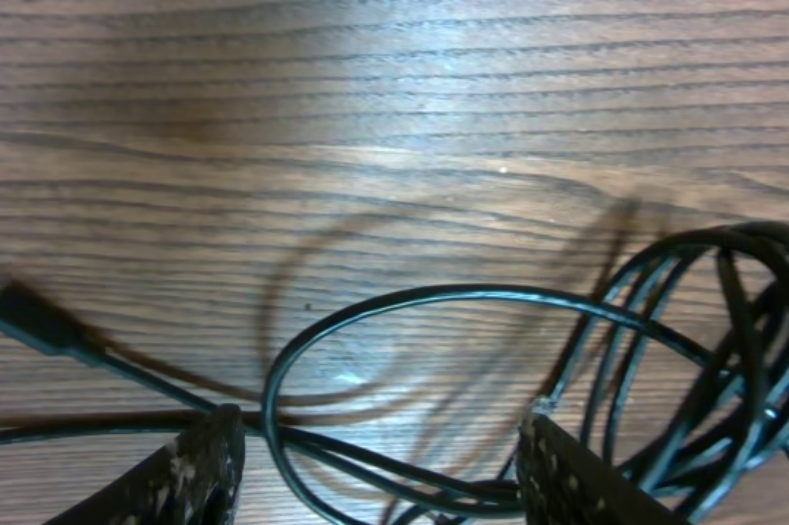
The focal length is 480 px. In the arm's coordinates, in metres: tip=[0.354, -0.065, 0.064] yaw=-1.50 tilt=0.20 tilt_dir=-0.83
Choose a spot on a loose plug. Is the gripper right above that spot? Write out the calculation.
Loose plug: pixel (22, 318)
Going straight down, the gripper lands at: (355, 303)
Error right in the image ~ -0.099 m
Error up in the image ~ 0.001 m
Image right, in the arm's axes = (cos(yaw), sin(yaw)) = (cos(-1.50), sin(-1.50)) = (0.071, -0.997)
Image up, in the arm's axes = (-sin(yaw), cos(yaw)) = (0.997, 0.071)
Move = error right * image right + error up * image up = -0.099 * (0.071, -0.997) + 0.001 * (0.997, 0.071) = (-0.006, 0.099) m
Goal = tip + move = (0.354, -0.065) + (-0.006, 0.099) = (0.348, 0.034) m
Distance to move = sqrt((-0.006)**2 + 0.099**2) = 0.099 m
Lined up (within 0.02 m)? 0.099 >= 0.02, so no
